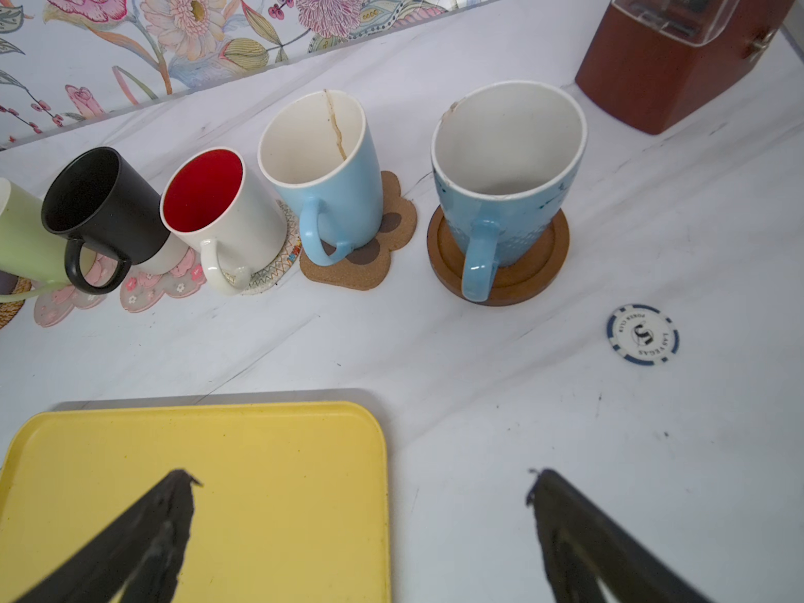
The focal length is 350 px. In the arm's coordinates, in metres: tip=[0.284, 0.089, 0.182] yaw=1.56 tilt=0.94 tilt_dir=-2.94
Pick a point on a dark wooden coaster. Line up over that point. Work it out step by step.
Dark wooden coaster: pixel (523, 280)
Going straight down, the gripper lands at: (424, 475)
Error right in the image: about 0.090 m
Error up in the image: about 0.126 m
Image right, in the arm's axes = (cos(yaw), sin(yaw)) = (cos(1.56), sin(1.56)) = (0.011, 1.000)
Image up, in the arm's axes = (-sin(yaw), cos(yaw)) = (-1.000, 0.011)
Move = error right * image right + error up * image up = 0.090 * (0.011, 1.000) + 0.126 * (-1.000, 0.011) = (-0.125, 0.091) m
Goal = tip + move = (0.284, 0.089) + (-0.125, 0.091) = (0.159, 0.180) m
Length of the move = sqrt((-0.125)^2 + 0.091^2) = 0.155 m
Lined up before moving (within 0.02 m)? 0.155 >= 0.02, so no
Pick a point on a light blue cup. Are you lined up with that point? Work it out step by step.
Light blue cup: pixel (510, 138)
Going straight down, the gripper lands at: (424, 475)
Error right in the image: about 0.085 m
Error up in the image: about 0.193 m
Image right, in the arm's axes = (cos(yaw), sin(yaw)) = (cos(1.56), sin(1.56)) = (0.011, 1.000)
Image up, in the arm's axes = (-sin(yaw), cos(yaw)) = (-1.000, 0.011)
Move = error right * image right + error up * image up = 0.085 * (0.011, 1.000) + 0.193 * (-1.000, 0.011) = (-0.192, 0.087) m
Goal = tip + move = (0.284, 0.089) + (-0.192, 0.087) = (0.092, 0.176) m
Length of the move = sqrt((-0.192)^2 + 0.087^2) = 0.211 m
Lined up (within 0.02 m)? 0.211 >= 0.02, so no
